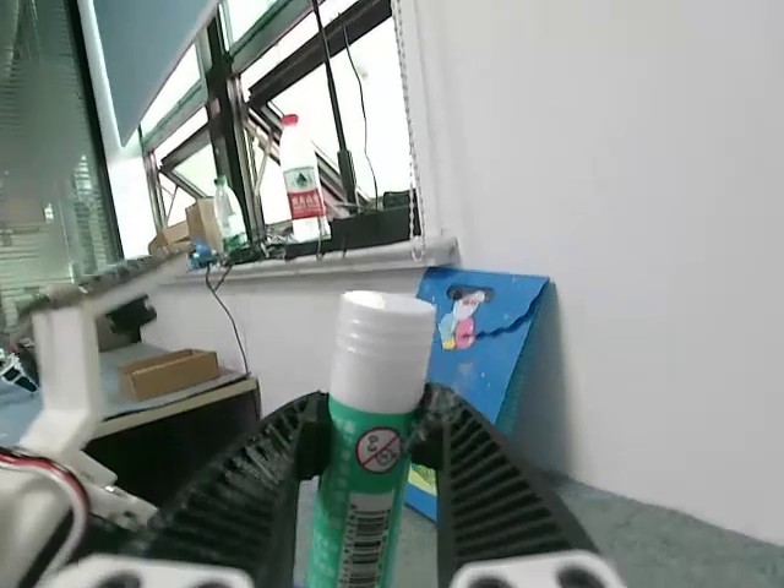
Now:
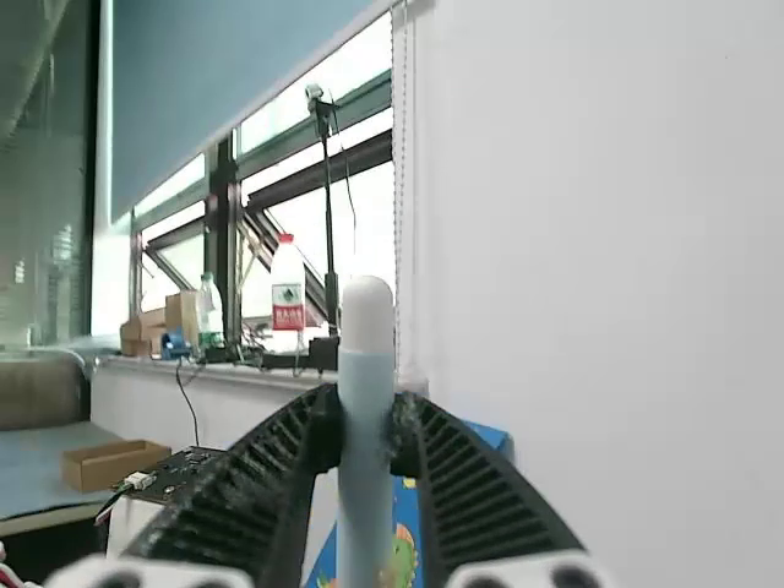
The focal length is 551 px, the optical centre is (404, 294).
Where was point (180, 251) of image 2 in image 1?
[194, 165]
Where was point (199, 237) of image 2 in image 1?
[208, 145]
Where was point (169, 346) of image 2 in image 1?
[196, 255]
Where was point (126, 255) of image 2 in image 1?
[143, 177]
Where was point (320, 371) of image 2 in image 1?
[343, 251]
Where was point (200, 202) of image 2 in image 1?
[202, 109]
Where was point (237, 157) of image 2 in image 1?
[229, 47]
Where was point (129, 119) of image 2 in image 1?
[114, 27]
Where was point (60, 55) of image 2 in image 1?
out of view
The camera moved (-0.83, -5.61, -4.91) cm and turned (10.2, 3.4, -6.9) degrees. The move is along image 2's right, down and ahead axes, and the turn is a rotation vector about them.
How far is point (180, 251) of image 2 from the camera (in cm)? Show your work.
In image 1: (194, 165)
Lens distortion: small
With the camera's turn undone = (194, 165) rotated by (-10.2, -3.4, 6.9) degrees = (174, 237)
Disparity in y = 237 − 251 = -14 px
Pixels from centre = 237 − 294 = -57 px
Depth = (focal length × move down − pixels from centre × move ahead) / disparity = (551 × (-5.61) − (-57) × (-4.91)) / (-14) = (-3091.11 − 279.87) / (-14) = -3370.98 / (-14) = 240.8 cm
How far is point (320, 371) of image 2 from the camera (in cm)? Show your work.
In image 1: (343, 251)
Lens distortion: small
With the camera's turn undone = (343, 251) rotated by (-10.2, -3.4, 6.9) degrees = (309, 340)
Disparity in y = 340 − 371 = -31 px
Pixels from centre = 340 − 294 = 46 px
Depth = (focal length × move down − pixels from centre × move ahead) / disparity = (551 × (-5.61) − 46 × (-4.91)) / (-31) = (-3091.11 − (-225.86)) / (-31) = -2865.25 / (-31) = 92.4 cm
